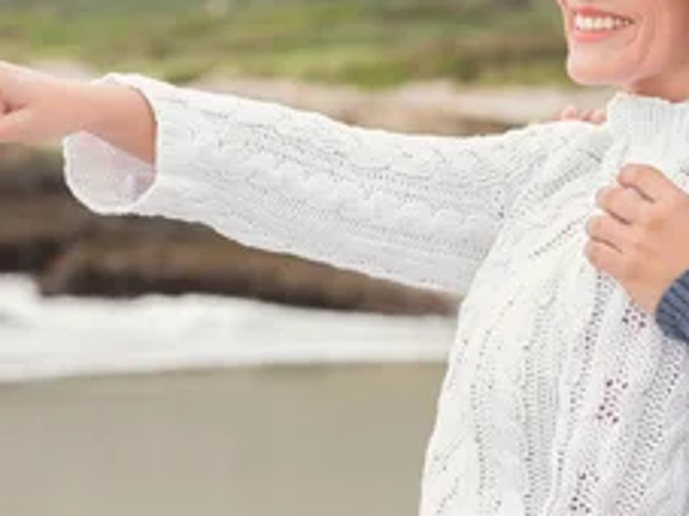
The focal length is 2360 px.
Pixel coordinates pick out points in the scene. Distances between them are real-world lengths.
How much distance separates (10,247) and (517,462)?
746 cm

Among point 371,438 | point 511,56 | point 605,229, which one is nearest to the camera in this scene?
point 605,229

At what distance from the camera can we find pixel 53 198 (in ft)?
28.7

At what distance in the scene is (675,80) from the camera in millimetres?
1349

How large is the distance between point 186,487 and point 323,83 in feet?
15.6

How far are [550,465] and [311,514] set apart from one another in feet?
11.4

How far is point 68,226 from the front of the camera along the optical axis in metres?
8.63

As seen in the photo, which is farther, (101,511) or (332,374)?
(332,374)

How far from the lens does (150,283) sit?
27.5 ft

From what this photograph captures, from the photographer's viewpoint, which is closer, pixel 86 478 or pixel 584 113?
pixel 584 113

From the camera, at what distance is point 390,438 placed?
5701 millimetres

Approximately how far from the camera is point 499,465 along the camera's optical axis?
1.28 metres

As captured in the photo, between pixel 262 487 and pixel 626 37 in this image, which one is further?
pixel 262 487

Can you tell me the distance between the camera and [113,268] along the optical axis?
27.5 ft

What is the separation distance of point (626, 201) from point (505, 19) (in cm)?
843

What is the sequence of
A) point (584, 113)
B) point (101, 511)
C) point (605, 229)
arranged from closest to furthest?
point (605, 229) < point (584, 113) < point (101, 511)

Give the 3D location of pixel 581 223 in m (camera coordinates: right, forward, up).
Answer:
(0.13, 1.31, 0.02)

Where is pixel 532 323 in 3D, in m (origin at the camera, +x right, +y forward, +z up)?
(0.10, 1.25, -0.03)

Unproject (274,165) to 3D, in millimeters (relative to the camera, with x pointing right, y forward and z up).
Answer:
(-43, 1462, 57)

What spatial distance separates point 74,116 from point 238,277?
6798 millimetres

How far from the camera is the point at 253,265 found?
26.9 feet

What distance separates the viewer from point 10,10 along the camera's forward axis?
10573 mm

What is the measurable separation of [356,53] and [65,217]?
1.68 metres
